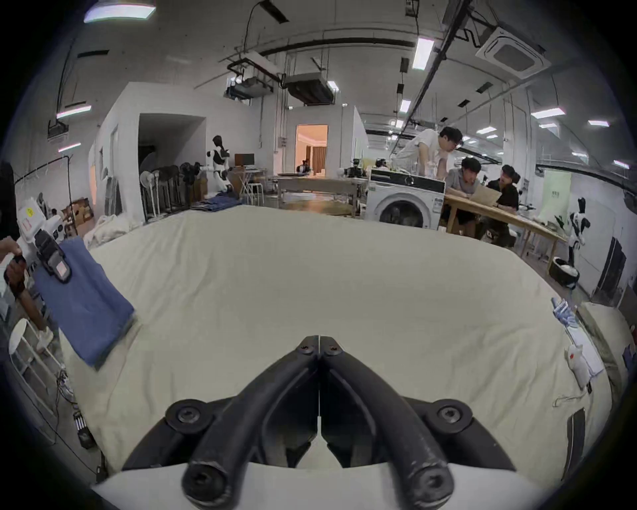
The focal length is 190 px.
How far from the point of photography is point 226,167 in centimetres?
334.0

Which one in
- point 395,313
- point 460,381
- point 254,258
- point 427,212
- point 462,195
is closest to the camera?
point 460,381

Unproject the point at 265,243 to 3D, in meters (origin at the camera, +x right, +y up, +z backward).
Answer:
(-0.164, 0.036, -0.573)

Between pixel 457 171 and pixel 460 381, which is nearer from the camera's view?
pixel 460 381

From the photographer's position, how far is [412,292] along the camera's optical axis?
37.8 cm

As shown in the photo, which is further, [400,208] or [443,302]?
[400,208]

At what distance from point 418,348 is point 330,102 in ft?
22.380

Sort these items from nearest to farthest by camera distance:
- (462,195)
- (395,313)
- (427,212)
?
(395,313)
(427,212)
(462,195)

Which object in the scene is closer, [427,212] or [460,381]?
[460,381]

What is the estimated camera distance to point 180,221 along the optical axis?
75.5 cm

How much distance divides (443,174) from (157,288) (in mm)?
2268

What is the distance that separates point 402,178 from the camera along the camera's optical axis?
1.187 m

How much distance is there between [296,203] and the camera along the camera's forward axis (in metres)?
1.955

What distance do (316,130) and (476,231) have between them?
5.964 m

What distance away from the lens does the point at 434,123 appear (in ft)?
19.209

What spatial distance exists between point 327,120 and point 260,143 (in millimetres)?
2318

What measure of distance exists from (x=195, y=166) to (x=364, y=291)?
464.9 cm

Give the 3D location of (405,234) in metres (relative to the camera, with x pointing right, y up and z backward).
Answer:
(0.381, 0.092, -0.770)

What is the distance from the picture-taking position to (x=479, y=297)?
0.350 meters

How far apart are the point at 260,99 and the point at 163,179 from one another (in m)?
4.083

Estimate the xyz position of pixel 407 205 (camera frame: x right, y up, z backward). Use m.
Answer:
(0.664, 0.370, -1.280)

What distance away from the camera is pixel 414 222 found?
131.6 cm

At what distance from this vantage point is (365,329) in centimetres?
28.4
